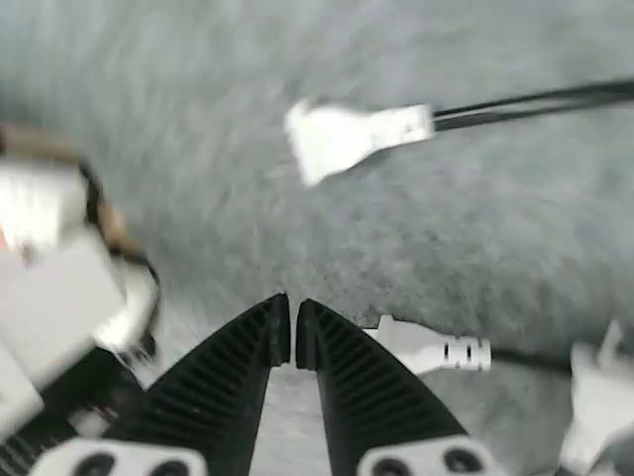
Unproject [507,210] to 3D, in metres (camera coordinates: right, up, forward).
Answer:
(0.055, 0.008, 0.136)

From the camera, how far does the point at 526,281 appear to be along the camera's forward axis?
5.71 inches

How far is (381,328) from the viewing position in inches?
6.59

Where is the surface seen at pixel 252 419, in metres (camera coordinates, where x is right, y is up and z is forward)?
(-0.016, -0.039, 0.095)

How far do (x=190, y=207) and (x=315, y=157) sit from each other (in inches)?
2.58

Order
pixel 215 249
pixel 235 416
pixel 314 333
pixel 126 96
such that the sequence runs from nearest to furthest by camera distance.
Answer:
pixel 235 416, pixel 314 333, pixel 126 96, pixel 215 249

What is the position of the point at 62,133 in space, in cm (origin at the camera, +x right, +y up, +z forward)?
(-11.2, 4.5, 19.1)

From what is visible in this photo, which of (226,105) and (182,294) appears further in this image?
(182,294)

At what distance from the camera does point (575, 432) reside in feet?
0.481

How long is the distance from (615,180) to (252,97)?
111mm

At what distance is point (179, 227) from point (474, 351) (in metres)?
0.127

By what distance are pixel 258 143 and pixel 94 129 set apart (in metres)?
0.076

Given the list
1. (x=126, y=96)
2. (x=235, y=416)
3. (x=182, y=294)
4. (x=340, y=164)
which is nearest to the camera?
(x=235, y=416)

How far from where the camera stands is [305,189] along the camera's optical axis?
0.519 ft

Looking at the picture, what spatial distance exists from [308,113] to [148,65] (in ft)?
0.205

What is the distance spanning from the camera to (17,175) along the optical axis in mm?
203

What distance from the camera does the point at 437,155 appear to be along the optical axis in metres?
0.135

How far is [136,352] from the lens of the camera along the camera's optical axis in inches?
10.15

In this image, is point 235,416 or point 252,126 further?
point 252,126

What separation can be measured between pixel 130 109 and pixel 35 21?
4.8cm

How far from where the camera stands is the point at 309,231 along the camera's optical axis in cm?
16.6

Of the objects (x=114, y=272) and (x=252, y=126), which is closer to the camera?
(x=252, y=126)

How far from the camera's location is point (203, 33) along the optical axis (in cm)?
14.3
